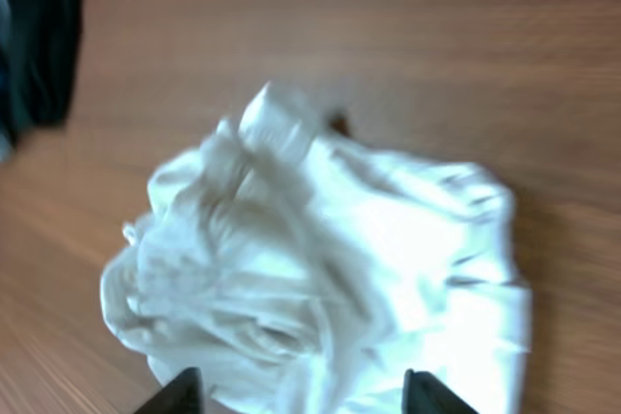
### Fingertips to the white garment @ column 310, row 278, what's the distance?
(A) 2.4 centimeters (B) 7.5 centimeters (C) 4.2 centimeters (D) 13.3 centimeters
D

